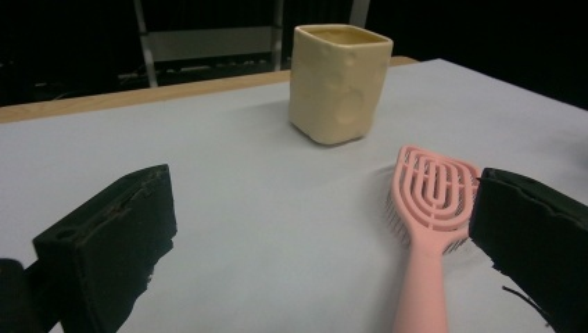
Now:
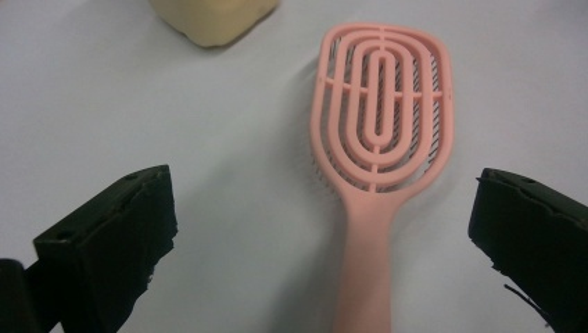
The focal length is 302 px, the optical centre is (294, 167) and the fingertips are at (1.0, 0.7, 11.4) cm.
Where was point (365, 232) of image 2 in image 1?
[426, 249]
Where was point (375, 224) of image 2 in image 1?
[432, 248]
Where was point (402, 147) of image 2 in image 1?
[451, 209]
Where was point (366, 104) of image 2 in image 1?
[428, 183]
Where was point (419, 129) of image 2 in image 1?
[463, 204]
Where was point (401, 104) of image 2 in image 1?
[450, 188]
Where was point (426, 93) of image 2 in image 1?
[467, 186]
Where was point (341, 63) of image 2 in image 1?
[412, 160]
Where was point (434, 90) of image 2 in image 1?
[472, 185]
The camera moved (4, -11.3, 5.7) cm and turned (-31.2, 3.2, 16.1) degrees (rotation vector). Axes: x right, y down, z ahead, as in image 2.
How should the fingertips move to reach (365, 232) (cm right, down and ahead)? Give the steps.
Same point in image 1: (426, 249)
Lens distortion: small
Without the rotation = (426, 249) rotated by (31.2, -3.2, -16.1) degrees = (404, 44)
Parallax in y = 44 - 232 = -188 px
Pixels from centre = 44 - 167 = -123 px
Depth = (focal length * move down - pixels from centre * move ahead) / parallax = (302 * (-11.3) - (-123) * 5.7) / (-188) = (-3412.6 - (-701.1)) / (-188) = -2711.5 / (-188) = 14.4 cm
Right of the camera = (x - centre x) * depth / focal length = (365 - 294) * 14.4 / 302 = 3.4 cm
Down from the camera = (y - centre y) * depth / focal length = (232 - 167) * 14.4 / 302 = 3.1 cm
Offset = (right, down, depth) - fingertips = (3.4, 3.1, 14.4) - (1.0, 0.7, 11.4) = (2.4, 2.4, 3.0) cm
Would the fingertips close on that exact spot? no
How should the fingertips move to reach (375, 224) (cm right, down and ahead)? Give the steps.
Same point in image 1: (432, 248)
Lens distortion: small
Without the rotation = (432, 248) rotated by (31.2, -3.2, -16.1) degrees = (410, 41)
Parallax in y = 41 - 224 = -183 px
Pixels from centre = 41 - 167 = -126 px
Depth = (focal length * move down - pixels from centre * move ahead) / parallax = (302 * (-11.3) - (-126) * 5.7) / (-183) = (-3412.6 - (-718.2)) / (-183) = -2694.4 / (-183) = 14.7 cm
Right of the camera = (x - centre x) * depth / focal length = (375 - 294) * 14.7 / 302 = 3.9 cm
Down from the camera = (y - centre y) * depth / focal length = (224 - 167) * 14.7 / 302 = 2.8 cm
Offset = (right, down, depth) - fingertips = (3.9, 2.8, 14.7) - (1.0, 0.7, 11.4) = (2.9, 2.1, 3.3) cm
Would the fingertips close on that exact spot? no
